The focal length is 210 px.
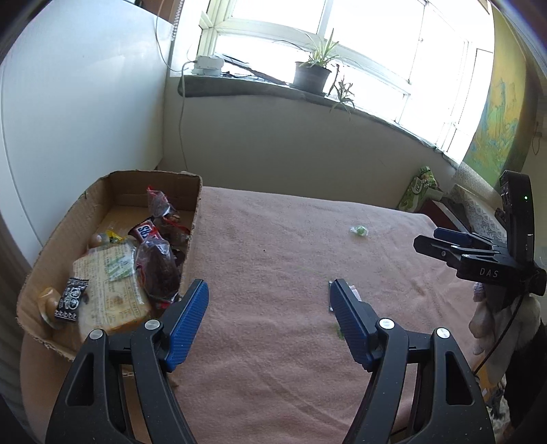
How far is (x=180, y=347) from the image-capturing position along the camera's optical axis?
7.0 cm

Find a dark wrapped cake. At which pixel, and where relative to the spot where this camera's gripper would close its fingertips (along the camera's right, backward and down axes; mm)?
[159,270], offset (-94, -30, 4)

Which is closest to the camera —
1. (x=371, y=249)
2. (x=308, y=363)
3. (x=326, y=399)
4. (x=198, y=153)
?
(x=326, y=399)

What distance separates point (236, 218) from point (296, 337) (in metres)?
0.195

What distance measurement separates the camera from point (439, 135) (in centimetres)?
150.0

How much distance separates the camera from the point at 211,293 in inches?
8.47

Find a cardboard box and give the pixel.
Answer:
(190, 219)

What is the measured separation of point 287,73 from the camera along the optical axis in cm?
113.8

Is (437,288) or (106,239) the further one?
(437,288)

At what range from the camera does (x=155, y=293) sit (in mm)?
156

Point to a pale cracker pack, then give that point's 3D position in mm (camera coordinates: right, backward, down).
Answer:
[109, 283], at (-145, -146, 53)

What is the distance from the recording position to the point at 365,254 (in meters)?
0.318

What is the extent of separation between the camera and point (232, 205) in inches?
13.38

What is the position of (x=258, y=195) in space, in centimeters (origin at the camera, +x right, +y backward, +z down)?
(-1.9, -38.2, -5.6)

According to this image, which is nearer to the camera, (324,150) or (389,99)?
(324,150)

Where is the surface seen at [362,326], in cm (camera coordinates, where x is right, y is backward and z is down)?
(3.8, -7.2, 4.1)

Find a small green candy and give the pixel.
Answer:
(359, 231)

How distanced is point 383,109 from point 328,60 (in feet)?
3.750

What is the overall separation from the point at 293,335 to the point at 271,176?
683mm

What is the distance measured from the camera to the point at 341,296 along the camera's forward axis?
0.310 feet

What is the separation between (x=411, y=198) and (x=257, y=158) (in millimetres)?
821
